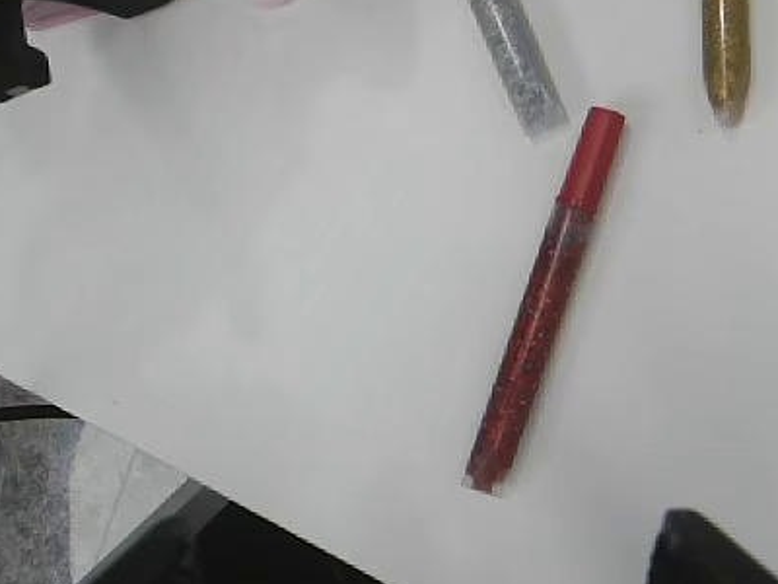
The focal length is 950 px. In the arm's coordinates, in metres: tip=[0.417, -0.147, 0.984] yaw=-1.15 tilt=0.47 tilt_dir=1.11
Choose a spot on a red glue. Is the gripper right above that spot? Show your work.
Red glue: at (547, 300)
Spot straight below the gripper: (594, 374)
Offset right in the image ≈ -0.014 m
Offset up in the image ≈ 0.024 m
Image right, in the arm's axes = (cos(yaw), sin(yaw)) = (cos(-1.15), sin(-1.15)) = (0.408, -0.913)
Image up, in the arm's axes = (-sin(yaw), cos(yaw)) = (0.913, 0.408)
Move = offset right × image right + offset up × image up = -0.014 × (0.408, -0.913) + 0.024 × (0.913, 0.408) = (0.016, 0.023) m
New position = tip + move = (0.417, -0.147) + (0.016, 0.023) = (0.433, -0.124) m
Length of the move = √(0.016² + 0.023²) = 0.028 m
Lined up (within 0.02 m)? 0.028 ≥ 0.02, so no
